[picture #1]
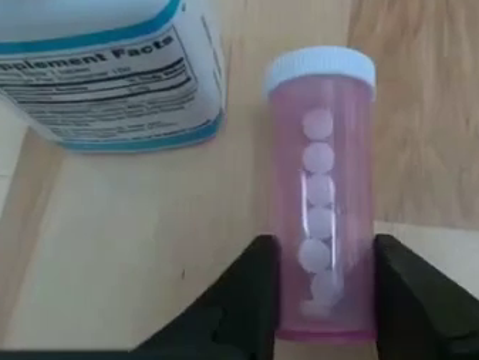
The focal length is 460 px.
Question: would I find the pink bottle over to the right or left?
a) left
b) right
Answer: b)

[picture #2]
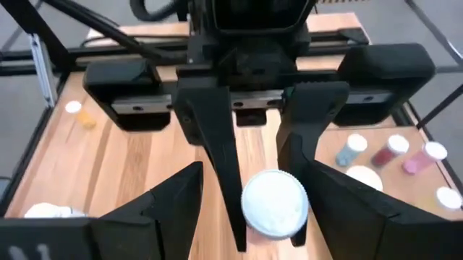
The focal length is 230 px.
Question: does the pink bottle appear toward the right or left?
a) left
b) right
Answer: b)

